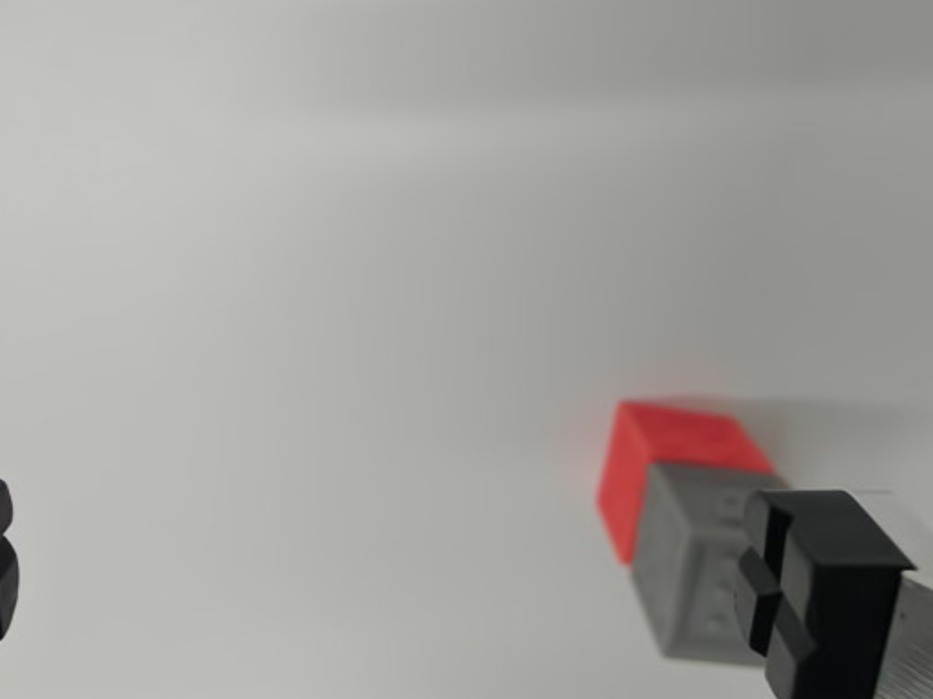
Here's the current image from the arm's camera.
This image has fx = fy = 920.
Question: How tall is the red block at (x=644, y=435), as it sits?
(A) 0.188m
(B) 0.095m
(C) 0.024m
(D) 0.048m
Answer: (D) 0.048m

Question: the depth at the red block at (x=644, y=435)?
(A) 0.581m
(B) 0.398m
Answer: (B) 0.398m

